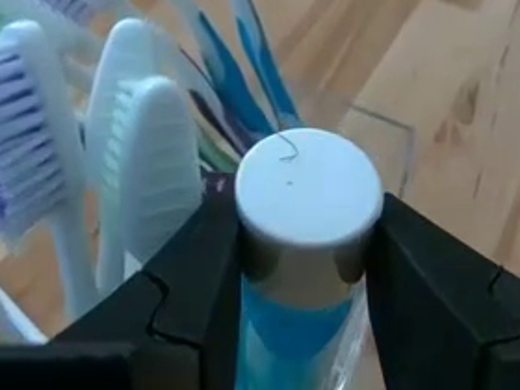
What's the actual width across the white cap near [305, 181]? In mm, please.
Around 20 millimeters
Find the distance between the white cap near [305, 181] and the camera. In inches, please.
Around 4 inches
